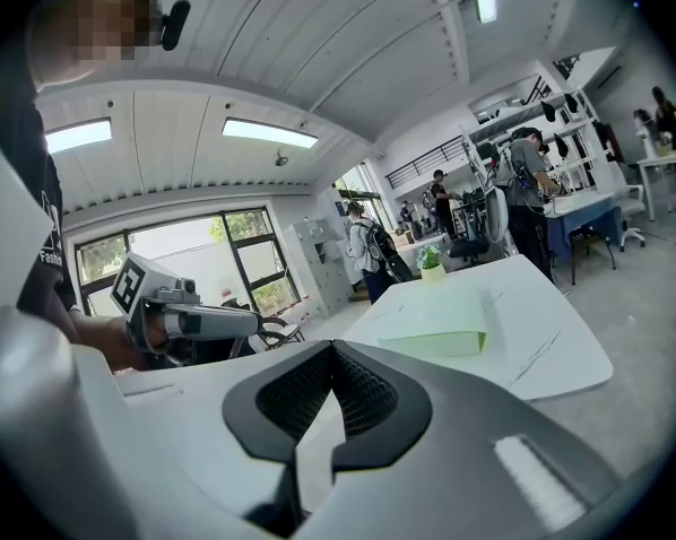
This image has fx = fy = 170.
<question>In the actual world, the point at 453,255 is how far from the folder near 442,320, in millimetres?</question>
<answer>Somewhere around 2370 millimetres.</answer>
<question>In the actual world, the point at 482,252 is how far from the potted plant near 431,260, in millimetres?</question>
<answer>Somewhere around 2060 millimetres.</answer>
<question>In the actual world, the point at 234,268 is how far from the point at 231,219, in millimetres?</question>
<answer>Somewhere around 966 millimetres.</answer>
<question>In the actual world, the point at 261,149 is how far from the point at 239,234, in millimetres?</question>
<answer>Somewhere around 1628 millimetres.</answer>
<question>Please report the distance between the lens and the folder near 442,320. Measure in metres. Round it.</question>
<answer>The camera is 0.37 metres from the folder near 442,320.</answer>
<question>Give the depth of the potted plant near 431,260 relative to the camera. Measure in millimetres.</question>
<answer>Somewhere near 734 millimetres.</answer>
